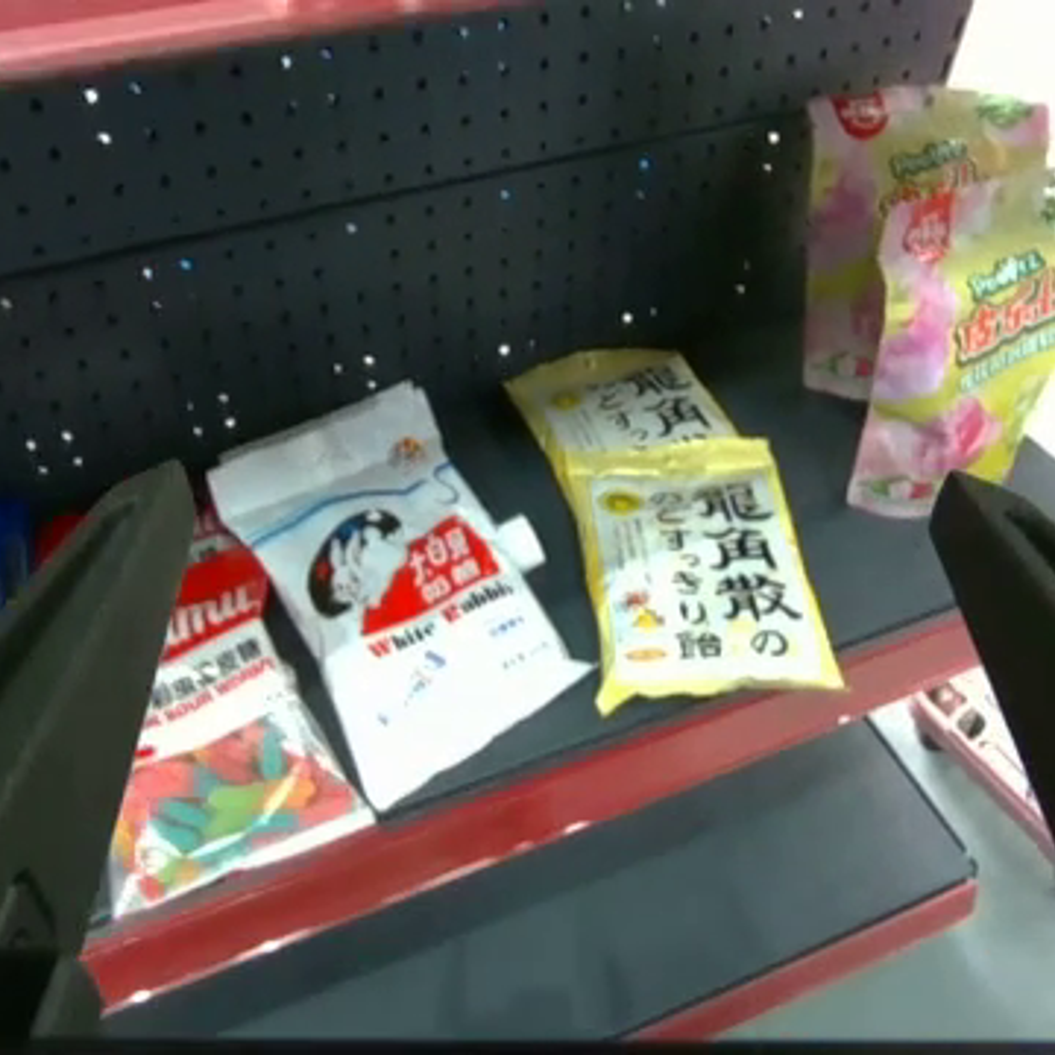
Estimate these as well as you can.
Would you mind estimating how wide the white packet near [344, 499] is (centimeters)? 12.2 cm
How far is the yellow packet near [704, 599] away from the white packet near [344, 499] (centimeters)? 21.3 cm
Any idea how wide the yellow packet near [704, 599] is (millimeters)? 124 mm
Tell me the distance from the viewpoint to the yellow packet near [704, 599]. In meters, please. 0.542 m
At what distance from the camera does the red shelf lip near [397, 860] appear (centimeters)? 48.6 cm
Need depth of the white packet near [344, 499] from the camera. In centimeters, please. 55.8 cm
